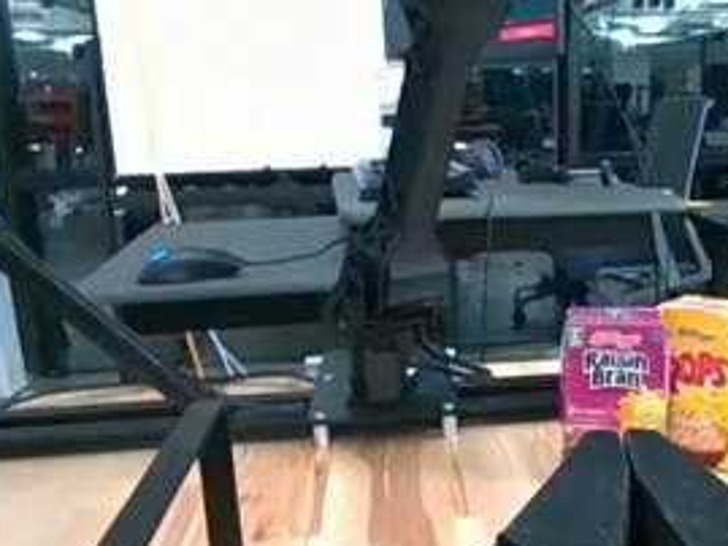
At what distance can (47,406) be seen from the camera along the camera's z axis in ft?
2.791

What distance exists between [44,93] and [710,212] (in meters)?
2.513

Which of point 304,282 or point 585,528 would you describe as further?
point 304,282

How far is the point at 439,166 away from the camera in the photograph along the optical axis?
693 millimetres

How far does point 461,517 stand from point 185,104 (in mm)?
2715

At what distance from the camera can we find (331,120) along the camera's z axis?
3.086 metres

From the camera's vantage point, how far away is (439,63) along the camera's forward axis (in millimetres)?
644

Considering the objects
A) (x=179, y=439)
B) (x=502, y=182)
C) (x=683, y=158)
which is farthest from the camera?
(x=683, y=158)

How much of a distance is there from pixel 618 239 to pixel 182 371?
0.668 m

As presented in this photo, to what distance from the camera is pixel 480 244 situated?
1152mm

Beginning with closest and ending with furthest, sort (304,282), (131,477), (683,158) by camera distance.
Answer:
(131,477), (304,282), (683,158)

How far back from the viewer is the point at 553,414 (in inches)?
30.18

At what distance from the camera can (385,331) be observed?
30.03 inches

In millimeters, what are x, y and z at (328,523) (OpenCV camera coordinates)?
(-22, 171, 608)

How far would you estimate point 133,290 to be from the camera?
1134 millimetres

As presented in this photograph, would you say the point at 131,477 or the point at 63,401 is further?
the point at 63,401

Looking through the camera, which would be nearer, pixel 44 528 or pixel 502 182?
pixel 44 528

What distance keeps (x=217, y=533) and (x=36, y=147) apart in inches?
142.93

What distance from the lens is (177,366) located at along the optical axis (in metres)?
0.791

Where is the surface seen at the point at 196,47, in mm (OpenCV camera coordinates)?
(-522, -733, 3072)

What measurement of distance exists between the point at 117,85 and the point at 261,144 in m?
0.481

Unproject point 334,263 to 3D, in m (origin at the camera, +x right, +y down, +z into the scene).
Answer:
(-0.034, -0.012, 1.239)

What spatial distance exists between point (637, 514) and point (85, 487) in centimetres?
68.4
